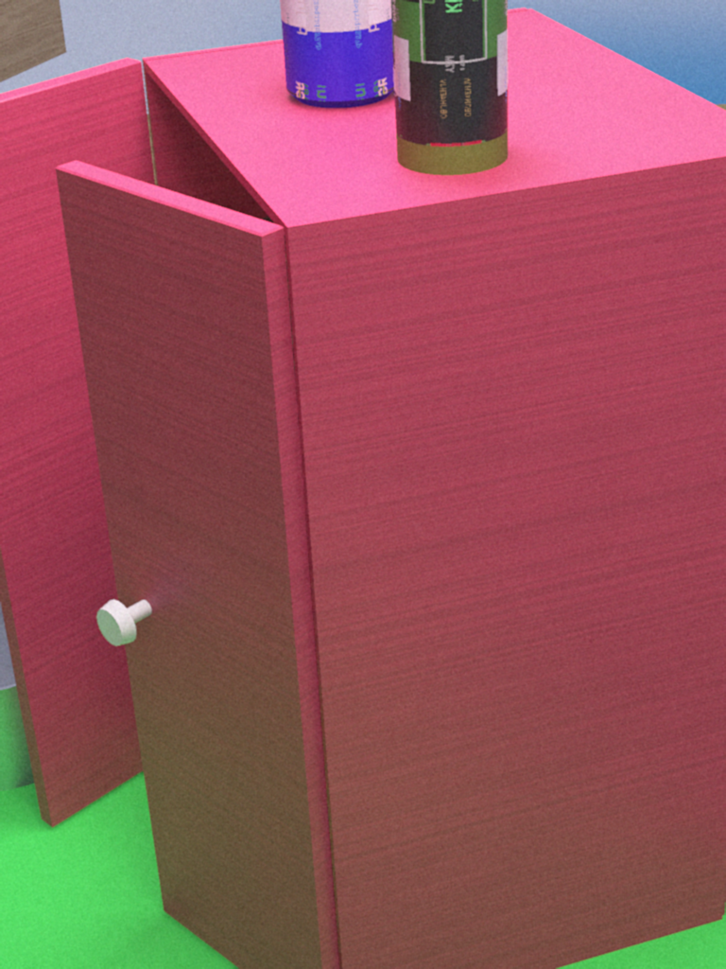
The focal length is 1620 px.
Input: Would the surface at (x=514, y=340) be farther from the viewpoint than the surface at (x=625, y=854)? (yes/no)
Output: No.
Input: Would the surface at (x=263, y=547) be farther from the viewpoint than the surface at (x=131, y=700)? (yes/no)
Output: No.
Input: Would the surface at (x=55, y=910) be farther from the viewpoint than the surface at (x=354, y=788)? (yes/no)
Output: Yes.
Input: Can you tell how far the surface at (x=475, y=902) is from the camera? Tell me briefly.
Output: The camera depth at the surface at (x=475, y=902) is 101.3 centimeters.
